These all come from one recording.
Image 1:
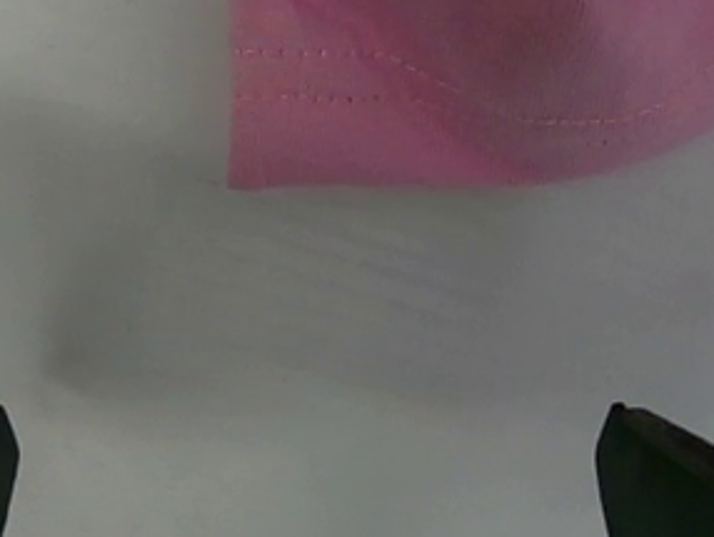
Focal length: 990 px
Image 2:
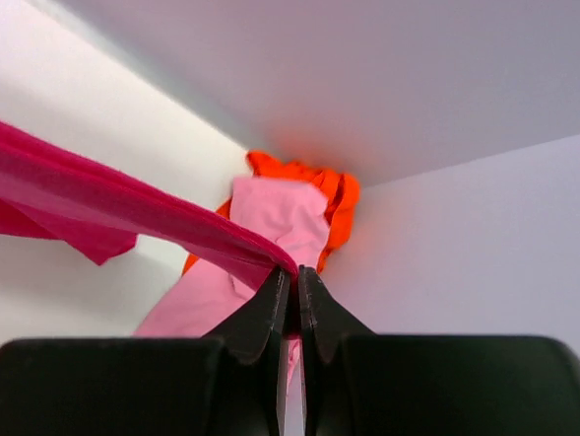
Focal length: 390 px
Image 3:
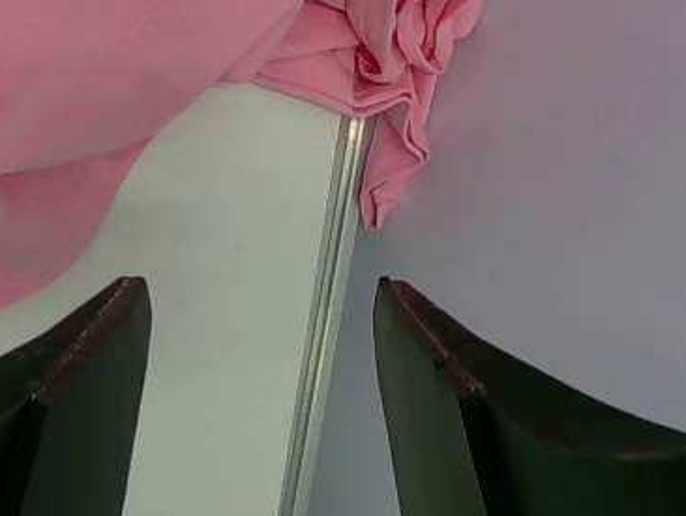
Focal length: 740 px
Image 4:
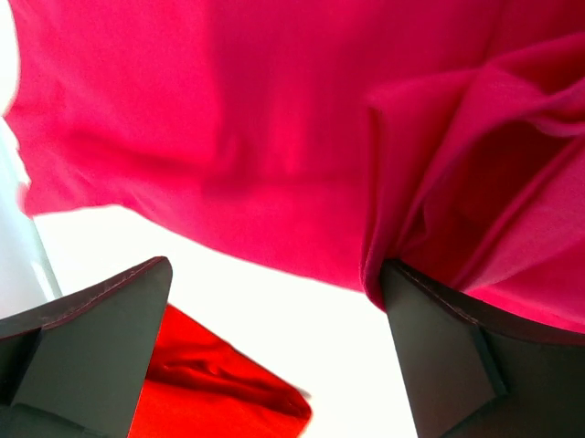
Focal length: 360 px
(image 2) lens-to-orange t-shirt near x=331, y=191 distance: 584 mm
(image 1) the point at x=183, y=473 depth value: 178 mm
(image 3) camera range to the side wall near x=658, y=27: 325 mm
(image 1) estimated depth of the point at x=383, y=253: 161 mm
